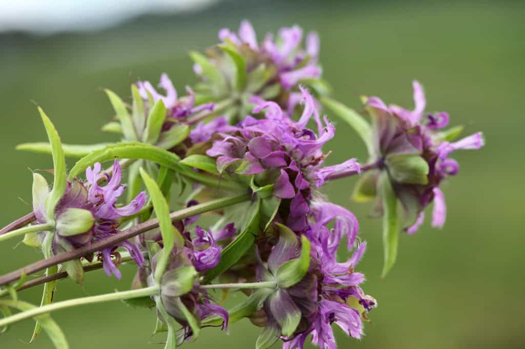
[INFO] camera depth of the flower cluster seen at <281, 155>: 0.221 m.
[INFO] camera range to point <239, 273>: 0.236 m.
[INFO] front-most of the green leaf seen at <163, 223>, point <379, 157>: The green leaf seen at <163, 223>.
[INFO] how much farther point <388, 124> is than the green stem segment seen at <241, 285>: 0.072 m.
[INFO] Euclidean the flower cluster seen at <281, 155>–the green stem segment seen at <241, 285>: 0.036 m.
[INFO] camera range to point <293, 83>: 0.310 m.
